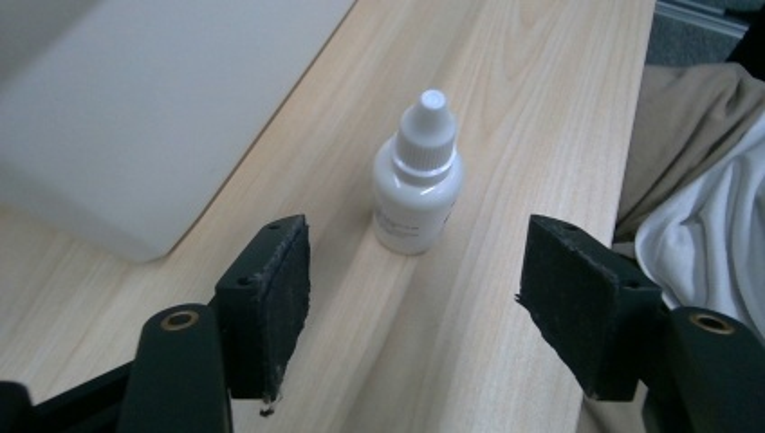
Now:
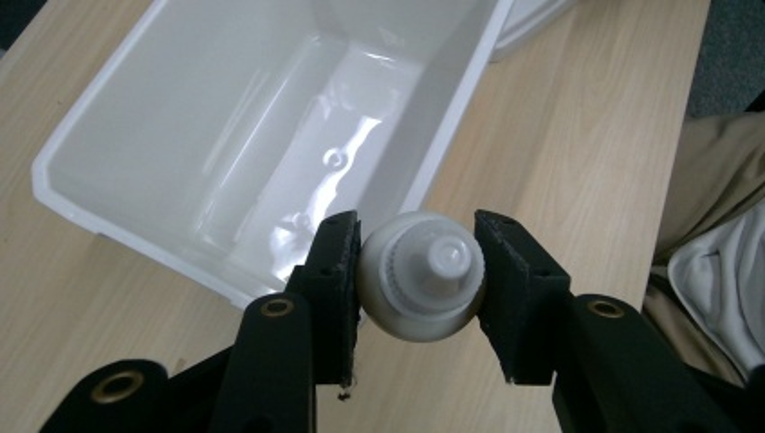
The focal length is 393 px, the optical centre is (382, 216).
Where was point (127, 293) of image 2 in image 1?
out of view
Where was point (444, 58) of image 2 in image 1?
out of view
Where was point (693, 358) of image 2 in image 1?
hidden
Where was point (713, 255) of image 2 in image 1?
[693, 222]
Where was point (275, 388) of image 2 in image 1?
on the gripper
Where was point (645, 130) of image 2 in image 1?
[605, 31]
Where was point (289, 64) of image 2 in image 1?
out of view
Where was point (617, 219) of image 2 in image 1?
[569, 134]
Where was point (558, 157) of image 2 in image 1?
[487, 53]
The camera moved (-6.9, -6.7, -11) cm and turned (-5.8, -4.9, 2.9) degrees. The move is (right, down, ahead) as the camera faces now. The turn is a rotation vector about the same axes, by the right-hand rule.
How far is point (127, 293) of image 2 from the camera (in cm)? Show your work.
Match in image 1: out of view, so can't triangulate
Depth by eye ≈ 29.8 cm
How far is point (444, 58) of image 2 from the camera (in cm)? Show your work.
Match in image 1: out of view, so can't triangulate
Depth by eye ≈ 32.1 cm
